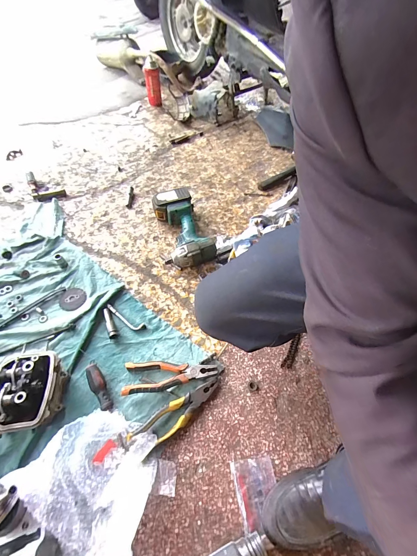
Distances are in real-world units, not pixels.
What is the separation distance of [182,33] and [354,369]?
5.535 ft

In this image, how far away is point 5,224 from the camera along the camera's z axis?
792mm

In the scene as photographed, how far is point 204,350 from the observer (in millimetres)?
608

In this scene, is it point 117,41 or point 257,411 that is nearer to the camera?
point 257,411

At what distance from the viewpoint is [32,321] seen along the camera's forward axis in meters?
0.628

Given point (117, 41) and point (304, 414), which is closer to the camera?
point (304, 414)

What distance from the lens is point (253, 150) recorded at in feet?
3.593

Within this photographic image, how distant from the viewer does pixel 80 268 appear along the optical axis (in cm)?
71.2

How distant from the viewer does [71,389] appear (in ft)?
1.812

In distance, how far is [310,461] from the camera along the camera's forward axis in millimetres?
502

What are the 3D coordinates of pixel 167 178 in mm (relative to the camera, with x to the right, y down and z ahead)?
(-151, -364, 957)

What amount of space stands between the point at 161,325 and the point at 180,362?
3.96 inches

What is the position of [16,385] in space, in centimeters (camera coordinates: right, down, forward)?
(-34.5, 19.3, 47.1)

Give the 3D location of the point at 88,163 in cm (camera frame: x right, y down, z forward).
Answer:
(-44.8, -42.6, 97.7)

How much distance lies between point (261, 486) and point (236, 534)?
80mm

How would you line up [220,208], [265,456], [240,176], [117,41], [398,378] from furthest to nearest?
1. [117,41]
2. [240,176]
3. [220,208]
4. [265,456]
5. [398,378]

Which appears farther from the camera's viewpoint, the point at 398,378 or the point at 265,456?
the point at 265,456

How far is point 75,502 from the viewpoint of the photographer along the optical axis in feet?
1.425

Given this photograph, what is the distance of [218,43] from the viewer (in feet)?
3.589

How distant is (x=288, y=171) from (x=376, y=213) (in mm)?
932

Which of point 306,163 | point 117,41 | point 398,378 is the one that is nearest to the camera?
point 306,163

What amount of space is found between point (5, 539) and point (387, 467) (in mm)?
517

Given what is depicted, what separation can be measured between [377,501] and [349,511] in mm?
202
